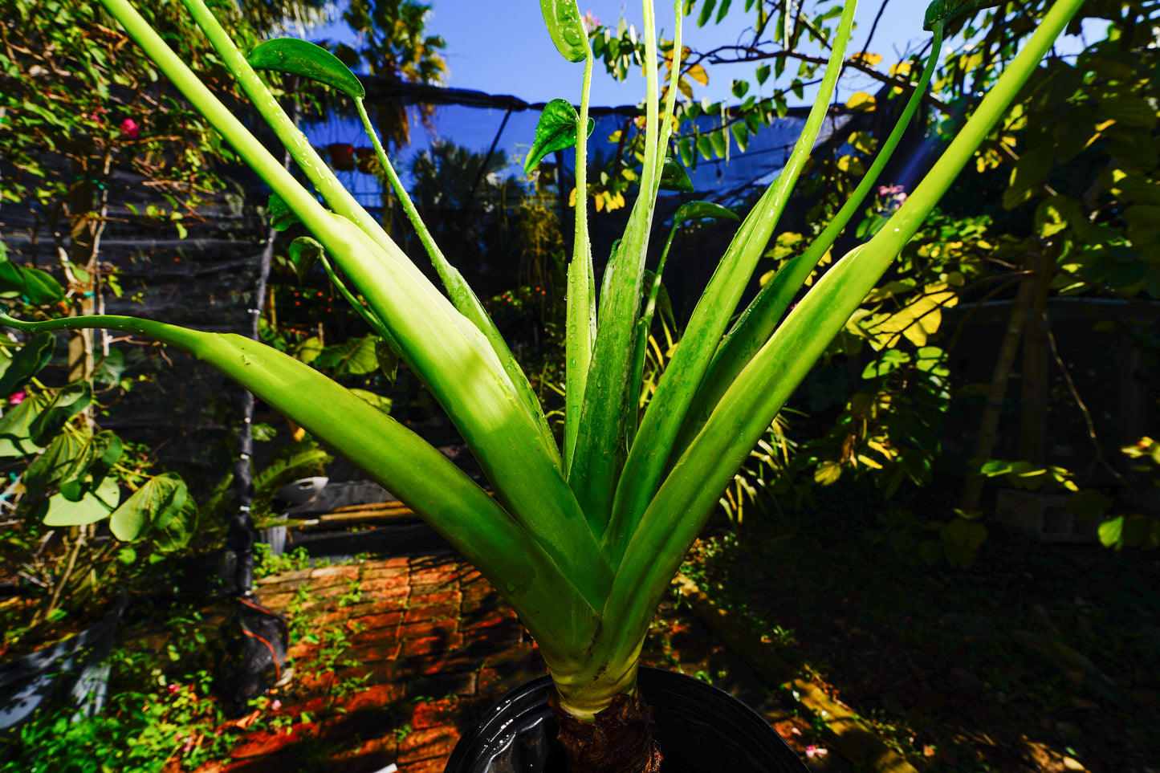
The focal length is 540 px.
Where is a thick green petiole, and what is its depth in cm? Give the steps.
Pixel: (578, 290)
Edge pixels: (567, 475), (585, 36)
Span in the image = √((585 − 567)² + (475 − 36)²) = 439 px
Actual span ≈ 39.7 cm
Depth = focal length × actual span ÷ span in the image = 540 × 39.7 ÷ 439 = 48.8 cm
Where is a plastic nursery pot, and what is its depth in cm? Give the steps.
Pixel: (677, 715)
Edge pixels: (461, 739), (774, 733)
Span in the image = √((774 − 461)² + (739 − 733)²) = 313 px
Actual span ≈ 26.1 cm
Depth = focal length × actual span ÷ span in the image = 540 × 26.1 ÷ 313 = 45.0 cm
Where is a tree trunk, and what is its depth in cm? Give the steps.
Pixel: (999, 389)
Edge pixels: (966, 510), (1029, 257)
Span in the image = √((1029 − 966)² + (510 − 257)²) = 261 px
Actual span ≈ 55.5 cm
Depth = focal length × actual span ÷ span in the image = 540 × 55.5 ÷ 261 = 114.8 cm
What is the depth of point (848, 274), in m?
0.364
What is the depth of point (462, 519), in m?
0.353
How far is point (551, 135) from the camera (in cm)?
51.4
